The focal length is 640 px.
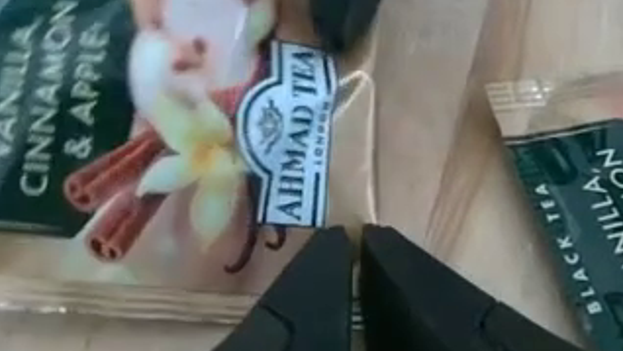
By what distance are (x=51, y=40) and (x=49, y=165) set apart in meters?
0.019

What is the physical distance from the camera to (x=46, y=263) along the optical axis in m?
0.093

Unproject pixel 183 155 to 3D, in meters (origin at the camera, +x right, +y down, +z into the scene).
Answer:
(-0.020, -0.003, 0.099)

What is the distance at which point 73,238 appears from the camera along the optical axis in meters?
0.094

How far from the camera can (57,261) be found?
0.093 metres

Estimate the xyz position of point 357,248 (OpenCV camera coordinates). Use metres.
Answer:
(0.007, 0.012, 0.104)

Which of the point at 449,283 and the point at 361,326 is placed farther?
the point at 361,326

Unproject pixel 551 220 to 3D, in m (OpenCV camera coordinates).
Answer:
(0.043, 0.008, 0.116)

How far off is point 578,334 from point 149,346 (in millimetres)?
75

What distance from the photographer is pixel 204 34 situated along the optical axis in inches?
3.92

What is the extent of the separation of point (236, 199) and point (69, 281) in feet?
0.091

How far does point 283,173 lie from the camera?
0.103 m

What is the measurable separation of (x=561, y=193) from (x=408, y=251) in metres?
0.041

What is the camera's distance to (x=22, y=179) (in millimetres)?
92

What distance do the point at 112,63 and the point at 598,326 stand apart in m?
0.089

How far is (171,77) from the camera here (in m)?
0.098

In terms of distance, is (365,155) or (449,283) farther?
(365,155)

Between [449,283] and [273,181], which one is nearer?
[449,283]

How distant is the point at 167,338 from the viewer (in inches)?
4.22

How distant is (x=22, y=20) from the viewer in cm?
9.5

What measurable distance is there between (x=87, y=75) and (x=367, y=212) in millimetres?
51
